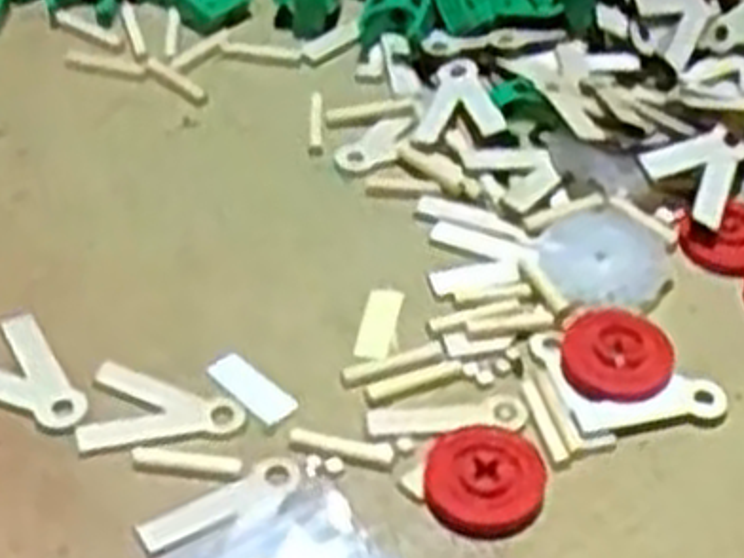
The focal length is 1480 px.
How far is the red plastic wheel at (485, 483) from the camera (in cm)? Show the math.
Endpoints: (422, 482), (547, 482)
Physical size ≈ 3.4 cm
Size in the image = 547 - 422 = 125 px
Distance = focal length · physical size / size in the image = 1480 · 3.4 / 125 = 40.3 cm
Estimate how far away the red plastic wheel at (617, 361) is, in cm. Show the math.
Endpoints: (560, 356), (675, 356)
Physical size ≈ 3.3 cm
Size in the image = 675 - 560 = 115 px
Distance = focal length · physical size / size in the image = 1480 · 3.3 / 115 = 42.5 cm
